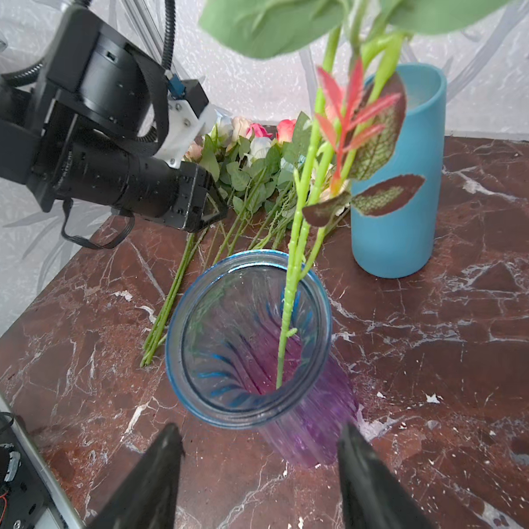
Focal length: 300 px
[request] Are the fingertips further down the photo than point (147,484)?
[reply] No.
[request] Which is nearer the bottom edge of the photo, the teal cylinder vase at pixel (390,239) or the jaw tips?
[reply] The jaw tips are closer to the bottom edge than the teal cylinder vase at pixel (390,239).
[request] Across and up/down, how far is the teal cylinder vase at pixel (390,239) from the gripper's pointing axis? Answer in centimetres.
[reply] To center the teal cylinder vase at pixel (390,239) on the tool axis, the gripper moves 15.8 centimetres to the right and 3.8 centimetres down.
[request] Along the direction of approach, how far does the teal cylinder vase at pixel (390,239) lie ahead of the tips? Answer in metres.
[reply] Looks like 0.250 metres.
